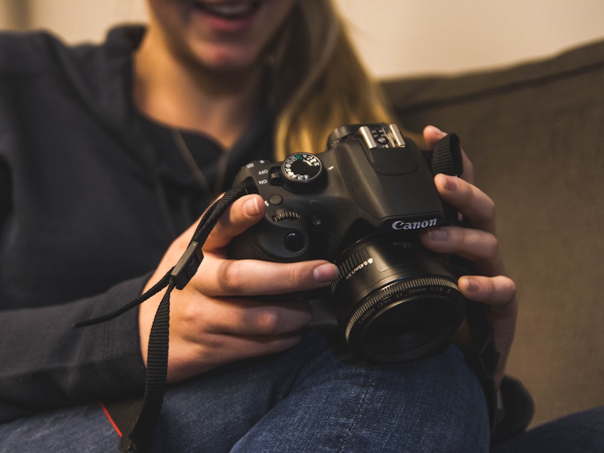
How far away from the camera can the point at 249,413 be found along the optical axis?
461 mm

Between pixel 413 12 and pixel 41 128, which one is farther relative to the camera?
pixel 413 12

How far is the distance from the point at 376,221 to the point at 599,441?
26 cm

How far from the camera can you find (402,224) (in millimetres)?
407

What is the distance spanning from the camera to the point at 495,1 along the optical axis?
97 centimetres

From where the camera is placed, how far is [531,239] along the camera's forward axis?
2.34ft

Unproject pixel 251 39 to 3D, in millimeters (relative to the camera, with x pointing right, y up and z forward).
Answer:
(-64, 238, 756)

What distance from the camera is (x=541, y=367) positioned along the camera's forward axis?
0.67m

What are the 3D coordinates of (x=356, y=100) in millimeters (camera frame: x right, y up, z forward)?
(76, 175, 828)

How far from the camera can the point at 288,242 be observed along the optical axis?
0.42m

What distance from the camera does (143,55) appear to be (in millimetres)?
830

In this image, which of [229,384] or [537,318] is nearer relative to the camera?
[229,384]

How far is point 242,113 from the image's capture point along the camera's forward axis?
2.77 ft

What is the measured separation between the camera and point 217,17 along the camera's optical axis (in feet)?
2.37

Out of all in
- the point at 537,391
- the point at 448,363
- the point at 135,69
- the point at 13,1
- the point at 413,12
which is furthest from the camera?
the point at 13,1

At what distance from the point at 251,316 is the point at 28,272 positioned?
1.07 feet

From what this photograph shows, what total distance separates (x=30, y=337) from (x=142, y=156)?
276mm

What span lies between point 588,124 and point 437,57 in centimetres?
43

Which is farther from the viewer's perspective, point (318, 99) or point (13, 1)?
point (13, 1)

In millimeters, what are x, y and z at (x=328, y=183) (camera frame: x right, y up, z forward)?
(20, 32, 446)

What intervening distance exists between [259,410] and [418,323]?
0.14 meters

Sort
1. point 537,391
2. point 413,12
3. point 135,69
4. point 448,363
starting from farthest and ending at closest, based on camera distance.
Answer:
1. point 413,12
2. point 135,69
3. point 537,391
4. point 448,363

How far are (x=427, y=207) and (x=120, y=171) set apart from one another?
0.42m
